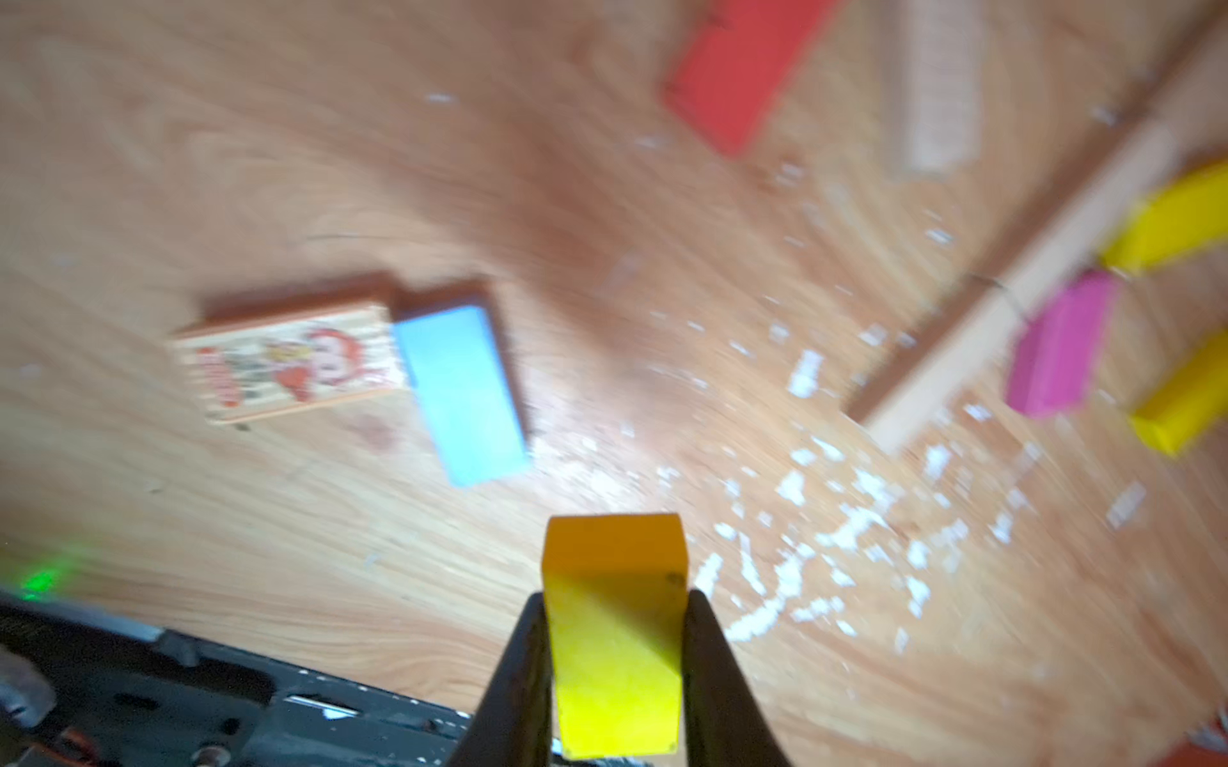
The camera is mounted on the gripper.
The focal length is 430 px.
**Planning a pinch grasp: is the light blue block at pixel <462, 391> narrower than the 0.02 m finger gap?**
nope

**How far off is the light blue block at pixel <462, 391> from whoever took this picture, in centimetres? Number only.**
14.7

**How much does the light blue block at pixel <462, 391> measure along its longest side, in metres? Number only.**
0.061

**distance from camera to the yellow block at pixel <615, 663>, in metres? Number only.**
0.090

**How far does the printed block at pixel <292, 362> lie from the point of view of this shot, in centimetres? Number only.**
13.4

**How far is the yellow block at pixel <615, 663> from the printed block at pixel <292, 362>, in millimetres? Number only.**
126

